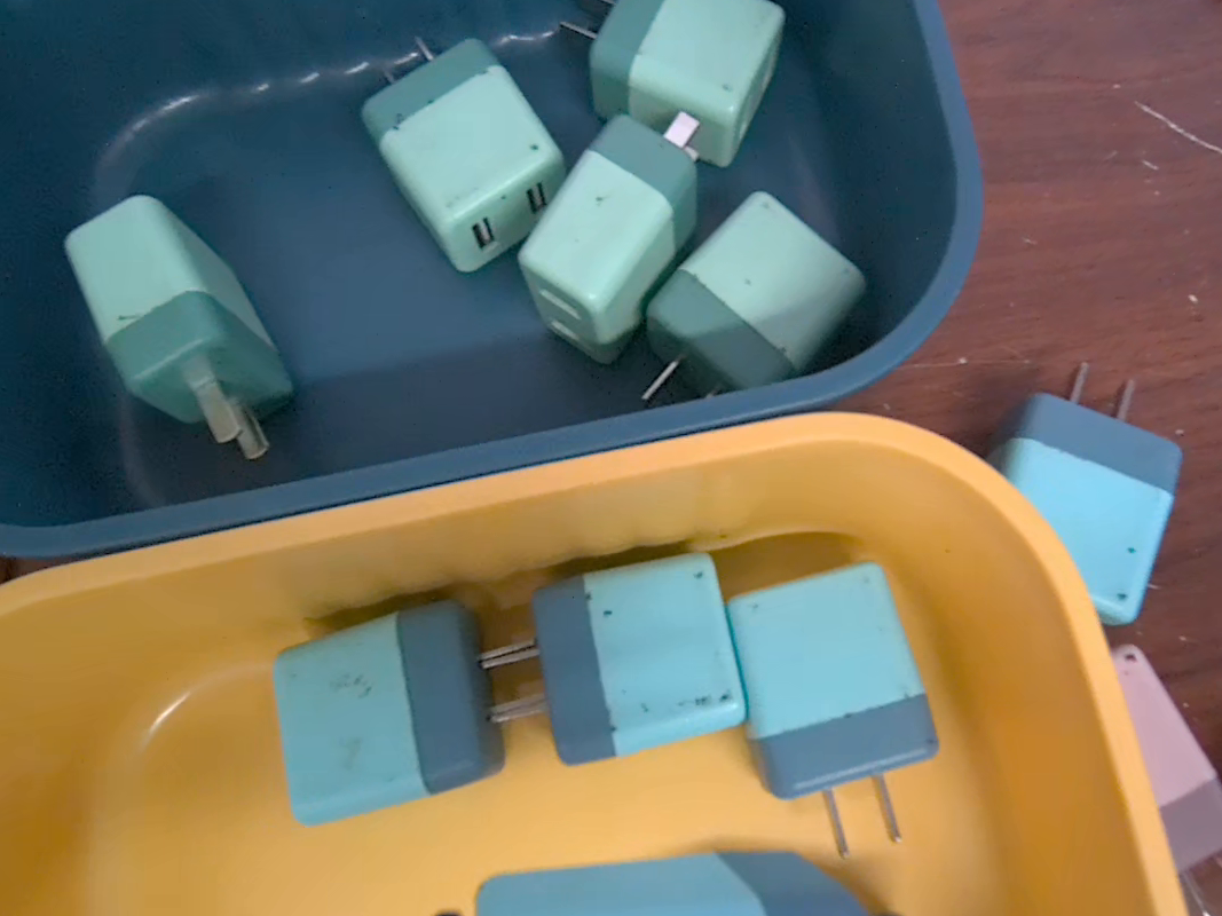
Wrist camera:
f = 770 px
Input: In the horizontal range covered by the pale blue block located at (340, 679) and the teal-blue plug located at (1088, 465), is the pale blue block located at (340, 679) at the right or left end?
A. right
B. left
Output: B
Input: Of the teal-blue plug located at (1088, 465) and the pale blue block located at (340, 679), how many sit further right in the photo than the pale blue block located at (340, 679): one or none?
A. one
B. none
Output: A
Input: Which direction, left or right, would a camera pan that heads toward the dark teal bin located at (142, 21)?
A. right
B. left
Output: B
